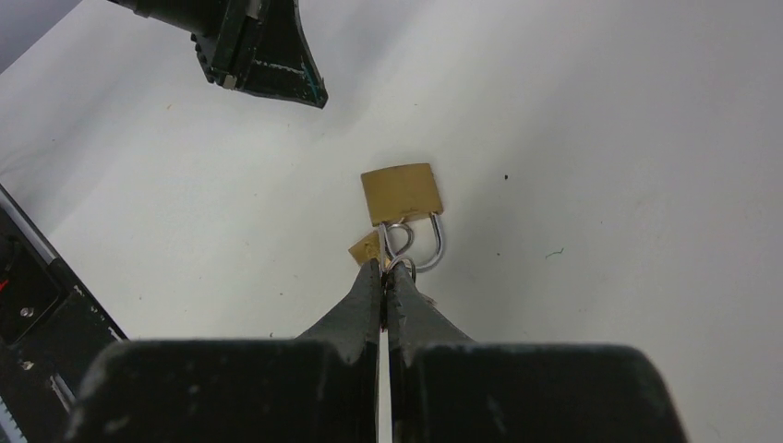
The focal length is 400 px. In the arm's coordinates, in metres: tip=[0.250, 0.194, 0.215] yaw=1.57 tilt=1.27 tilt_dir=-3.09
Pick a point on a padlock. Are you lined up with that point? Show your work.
Padlock: at (401, 188)
Going straight down, the gripper lands at: (431, 331)
Offset right in the image ≈ -0.021 m
Offset up in the image ≈ 0.126 m
Image right, in the arm's axes = (cos(yaw), sin(yaw)) = (cos(1.57), sin(1.57)) = (0.001, 1.000)
Image up, in the arm's axes = (-sin(yaw), cos(yaw)) = (-1.000, 0.001)
Move = offset right × image right + offset up × image up = -0.021 × (0.001, 1.000) + 0.126 × (-1.000, 0.001) = (-0.126, -0.021) m
Target = tip + move = (0.250, 0.194) + (-0.126, -0.021) = (0.124, 0.173) m
Length of the move = √((-0.126)² + (-0.021)²) = 0.128 m
Lined up (within 0.02 m)? 0.128 ≥ 0.02, so no
